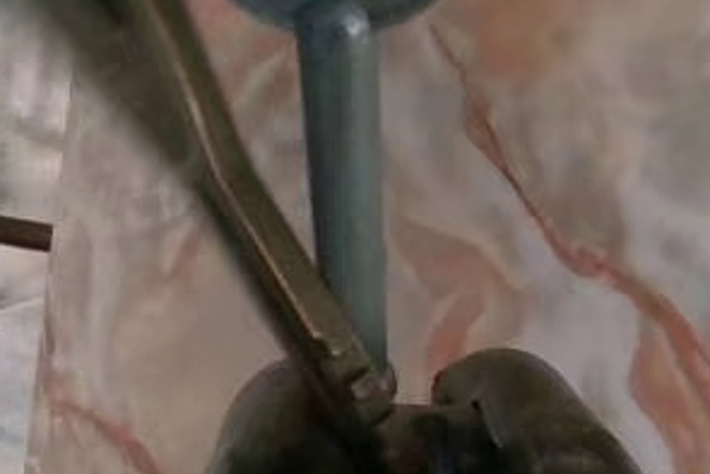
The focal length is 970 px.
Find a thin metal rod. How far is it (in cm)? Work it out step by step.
Location: (338, 44)
Endpoints: (333, 0), (360, 336)
Span in pixels = √((360 − 333)² + (336 − 0)²) = 337 px
True span ≈ 3.0 cm
Depth = focal length × true span ÷ span in pixels = 970 × 3.0 ÷ 337 = 8.6 cm
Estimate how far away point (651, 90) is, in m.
0.27
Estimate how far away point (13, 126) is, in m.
0.79
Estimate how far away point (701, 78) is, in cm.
26.1
